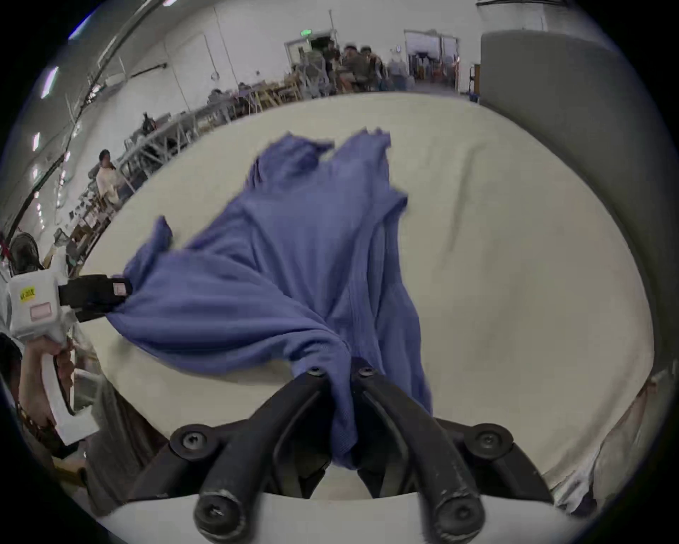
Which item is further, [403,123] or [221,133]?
[221,133]

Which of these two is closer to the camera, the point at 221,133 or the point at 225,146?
the point at 225,146

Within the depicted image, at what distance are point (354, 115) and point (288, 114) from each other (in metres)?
0.419

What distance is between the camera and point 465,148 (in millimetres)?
310

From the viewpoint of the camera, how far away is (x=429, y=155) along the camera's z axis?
302 millimetres

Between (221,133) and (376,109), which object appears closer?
(376,109)

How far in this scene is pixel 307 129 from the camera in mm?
474

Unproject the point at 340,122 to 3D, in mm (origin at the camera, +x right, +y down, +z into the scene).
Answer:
(4, -438, 482)

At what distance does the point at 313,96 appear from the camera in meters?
2.708

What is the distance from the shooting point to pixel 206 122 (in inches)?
137.72

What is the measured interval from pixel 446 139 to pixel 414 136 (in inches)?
2.97

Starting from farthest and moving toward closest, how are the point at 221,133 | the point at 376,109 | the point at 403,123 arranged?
the point at 221,133 > the point at 376,109 > the point at 403,123

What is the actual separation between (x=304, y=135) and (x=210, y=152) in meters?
0.456

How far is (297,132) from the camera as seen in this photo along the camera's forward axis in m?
0.478

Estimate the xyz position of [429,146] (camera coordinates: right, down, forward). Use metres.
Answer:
(0.179, -0.251, 0.325)

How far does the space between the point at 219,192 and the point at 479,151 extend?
54.1cm

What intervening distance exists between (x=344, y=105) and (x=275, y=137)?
0.415 meters

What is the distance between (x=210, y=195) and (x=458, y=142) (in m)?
0.540

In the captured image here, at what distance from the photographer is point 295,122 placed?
569mm

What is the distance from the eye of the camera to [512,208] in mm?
211

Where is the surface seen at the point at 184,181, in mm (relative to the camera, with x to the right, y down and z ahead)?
(-481, -281, 459)

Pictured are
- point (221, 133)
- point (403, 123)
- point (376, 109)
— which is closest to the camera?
point (403, 123)

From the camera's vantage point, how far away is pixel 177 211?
0.339 metres
